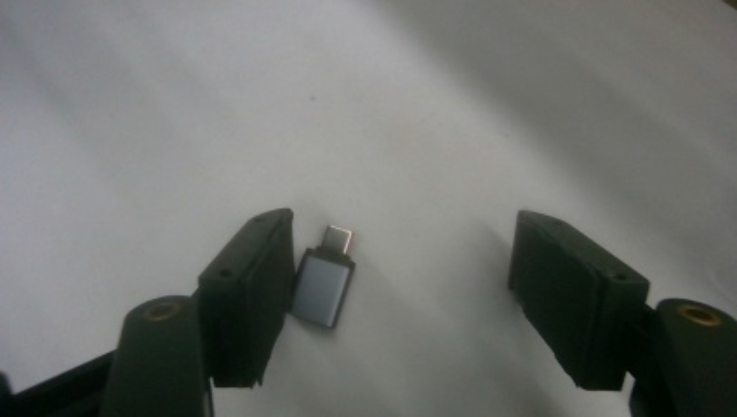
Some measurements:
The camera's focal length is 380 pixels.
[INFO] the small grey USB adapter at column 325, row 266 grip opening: 1.4 cm
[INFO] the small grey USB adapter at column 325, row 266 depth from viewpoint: 10.2 cm
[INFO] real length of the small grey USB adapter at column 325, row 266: 2.7 cm
